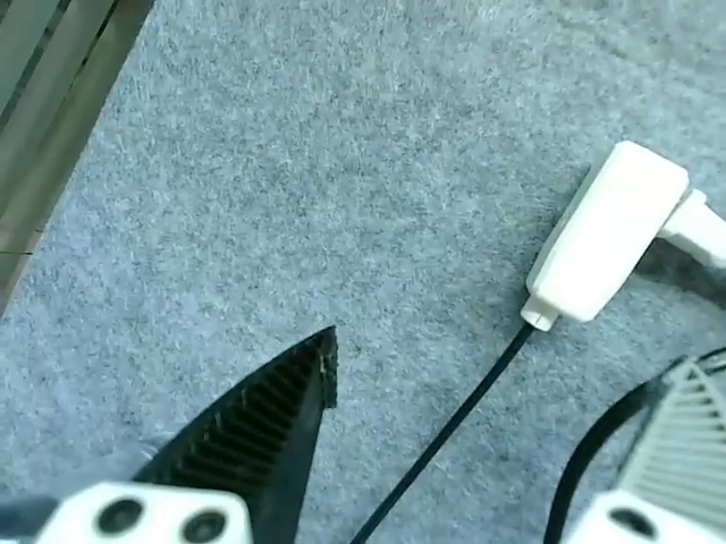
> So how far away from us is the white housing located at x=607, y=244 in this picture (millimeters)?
134 mm
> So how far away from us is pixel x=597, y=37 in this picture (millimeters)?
159 mm
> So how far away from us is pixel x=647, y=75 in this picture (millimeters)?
155 mm
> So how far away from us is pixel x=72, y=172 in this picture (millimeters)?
220 mm
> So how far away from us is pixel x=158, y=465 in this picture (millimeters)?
83 mm
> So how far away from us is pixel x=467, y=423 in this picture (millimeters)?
172 mm
